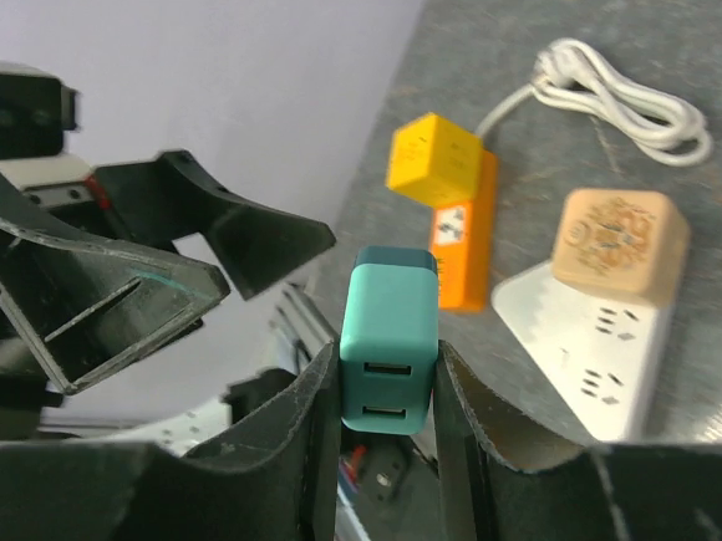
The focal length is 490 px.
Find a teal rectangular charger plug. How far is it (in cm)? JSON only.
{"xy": [389, 335], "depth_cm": 12.8}
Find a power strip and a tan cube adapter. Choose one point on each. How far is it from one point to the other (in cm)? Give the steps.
Power strip: pixel (595, 346), depth ≈ 31.7 cm
Tan cube adapter: pixel (620, 246), depth ≈ 26.0 cm
Difference across the image ≈ 6.1 cm
Depth difference = 31.7 − 26.0 = 5.7 cm
Total distance = √(difference across the image² + depth difference²) = √(6.1² + 5.7²) = 8.3 cm
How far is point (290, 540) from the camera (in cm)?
6.7
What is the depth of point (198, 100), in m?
0.629
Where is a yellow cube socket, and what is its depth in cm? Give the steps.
Pixel: (436, 154)
Edge pixels: (428, 206), (443, 117)
Span in pixels = √((443 − 428)² + (206 − 117)²) = 90 px
True span ≈ 8.3 cm
Depth = focal length × true span / span in pixels = 490 × 8.3 / 90 = 45.2 cm
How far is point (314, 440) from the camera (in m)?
0.088
